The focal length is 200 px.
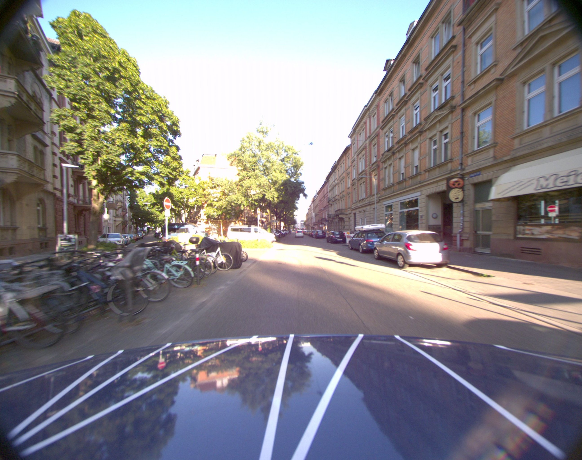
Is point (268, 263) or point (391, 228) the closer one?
point (268, 263)

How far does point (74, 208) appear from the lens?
2136 cm

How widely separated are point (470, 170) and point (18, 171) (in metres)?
22.8

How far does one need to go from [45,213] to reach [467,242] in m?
28.7

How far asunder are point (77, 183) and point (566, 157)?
36470 mm

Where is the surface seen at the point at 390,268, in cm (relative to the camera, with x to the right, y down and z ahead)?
(421, 156, 872)

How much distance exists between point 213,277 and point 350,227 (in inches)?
1161

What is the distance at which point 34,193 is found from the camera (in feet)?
40.7

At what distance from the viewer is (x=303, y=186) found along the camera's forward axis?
26029 mm

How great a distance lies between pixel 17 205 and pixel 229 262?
1470 cm

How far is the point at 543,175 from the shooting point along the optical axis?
6.62m

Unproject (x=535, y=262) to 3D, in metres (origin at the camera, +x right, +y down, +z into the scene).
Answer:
(9.36, 1.16, 7.87)

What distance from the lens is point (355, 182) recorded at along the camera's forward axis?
101ft

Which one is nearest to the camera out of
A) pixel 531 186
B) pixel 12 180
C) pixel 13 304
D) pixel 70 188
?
pixel 13 304

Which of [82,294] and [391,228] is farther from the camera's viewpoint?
[391,228]

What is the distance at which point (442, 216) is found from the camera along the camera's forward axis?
1457 cm

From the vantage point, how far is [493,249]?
953 cm

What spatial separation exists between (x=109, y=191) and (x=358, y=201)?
2660 cm

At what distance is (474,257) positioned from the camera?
10.4 meters

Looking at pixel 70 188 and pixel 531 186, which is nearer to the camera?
pixel 531 186

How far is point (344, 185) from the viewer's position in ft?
125

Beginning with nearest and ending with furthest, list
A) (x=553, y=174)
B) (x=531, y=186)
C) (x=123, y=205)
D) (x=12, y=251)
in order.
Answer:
(x=553, y=174) < (x=531, y=186) < (x=12, y=251) < (x=123, y=205)

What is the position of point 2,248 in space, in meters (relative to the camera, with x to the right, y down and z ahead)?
(-15.05, 0.82, 10.62)
